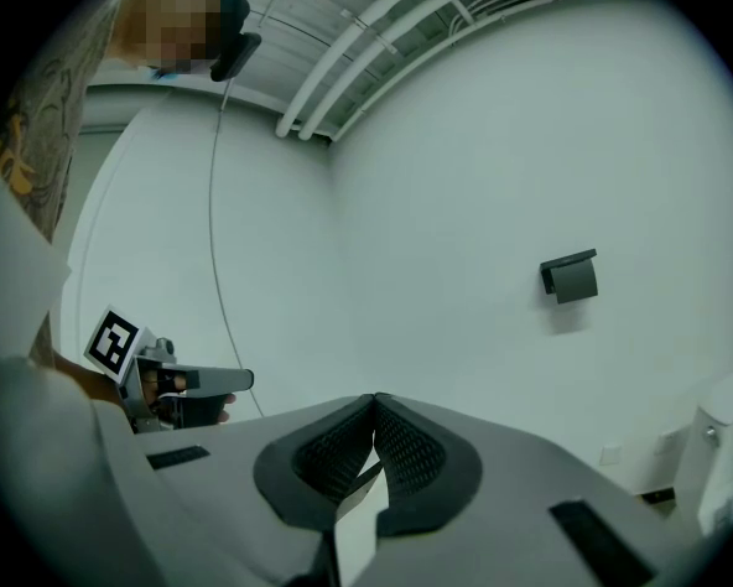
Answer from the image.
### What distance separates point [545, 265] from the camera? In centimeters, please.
around 42.2 centimeters

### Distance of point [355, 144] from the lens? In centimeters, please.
around 123.8 centimeters

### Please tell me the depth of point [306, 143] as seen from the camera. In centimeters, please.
around 138.3 centimeters

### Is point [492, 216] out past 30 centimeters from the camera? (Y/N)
Y

